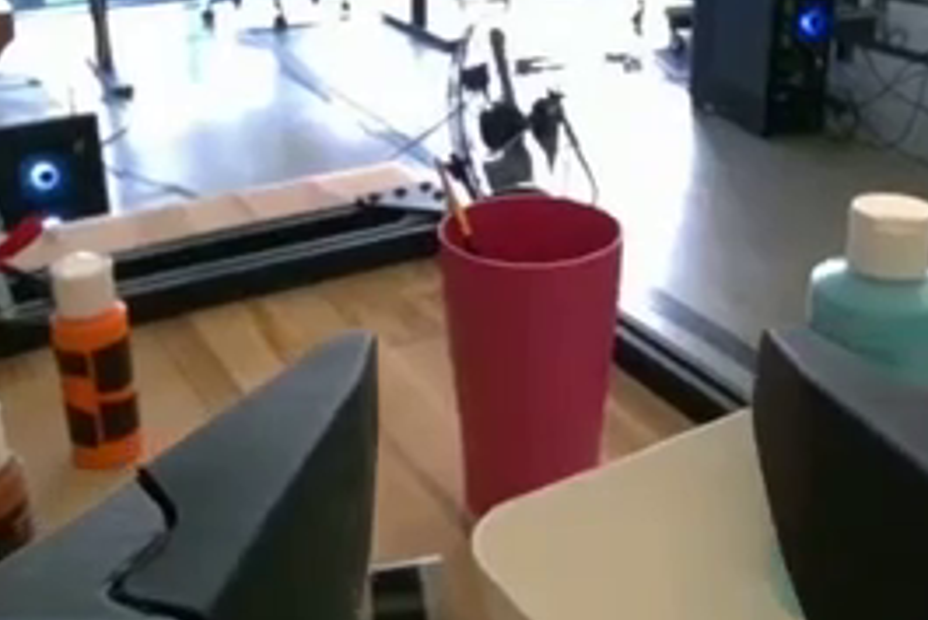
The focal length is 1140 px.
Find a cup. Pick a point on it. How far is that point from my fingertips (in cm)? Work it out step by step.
Where the fingertips would meet: at (594, 385), depth ≈ 10.9 cm
Cup: at (534, 274), depth ≈ 43.8 cm
Forward = object depth - fingertip depth = 43.8 - 10.9 = 32.9 cm
Right of the fingertips ≈ 0.9 cm
Down from the fingertips ≈ 1.3 cm
Straight-line distance = sqrt(forward^2 + right^2 + down^2) = sqrt(32.9^2 + 0.9^2 + 1.3^2) = 32.9 cm
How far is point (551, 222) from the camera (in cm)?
50.2
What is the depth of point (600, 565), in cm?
39.8
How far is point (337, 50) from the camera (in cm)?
455.6
